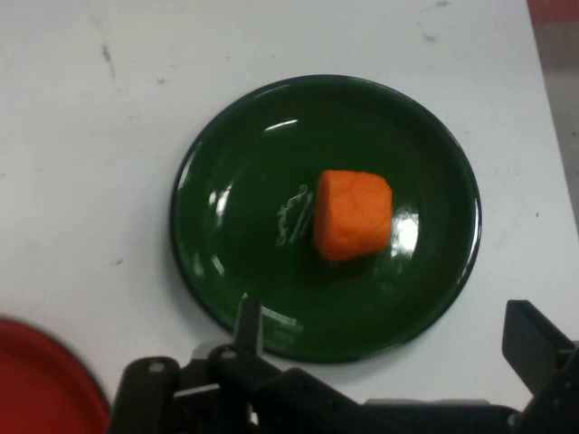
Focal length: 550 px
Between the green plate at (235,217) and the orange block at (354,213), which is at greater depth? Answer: green plate
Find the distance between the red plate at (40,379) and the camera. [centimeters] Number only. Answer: 36.8
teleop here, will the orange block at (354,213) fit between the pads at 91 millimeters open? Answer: Yes
